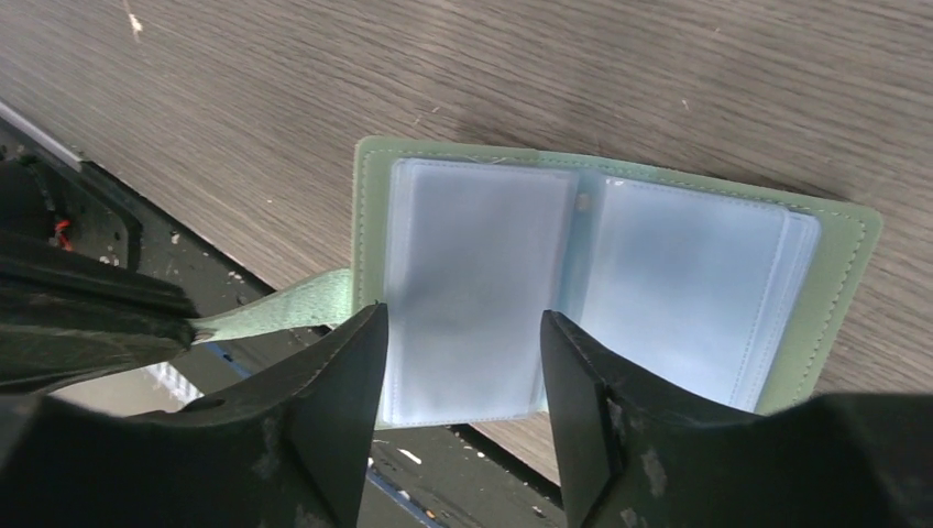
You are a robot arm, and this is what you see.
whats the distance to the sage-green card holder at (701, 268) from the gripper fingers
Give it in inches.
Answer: 2.9 inches
